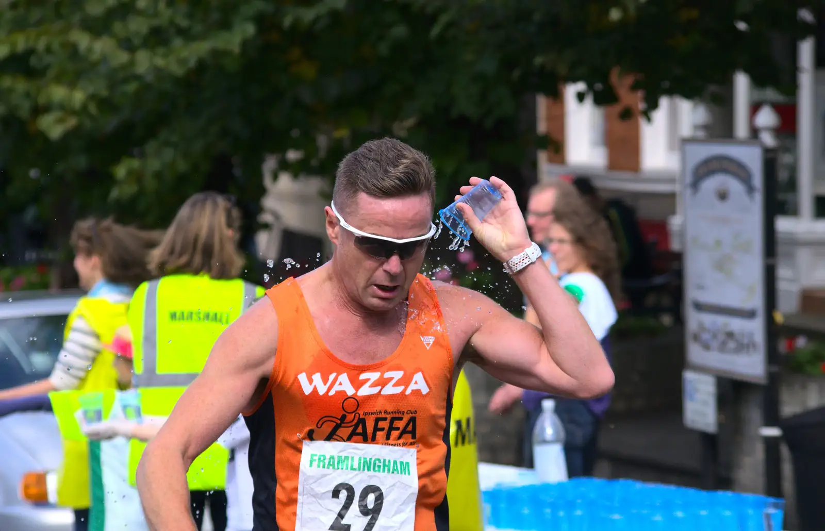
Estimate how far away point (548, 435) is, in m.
11.148
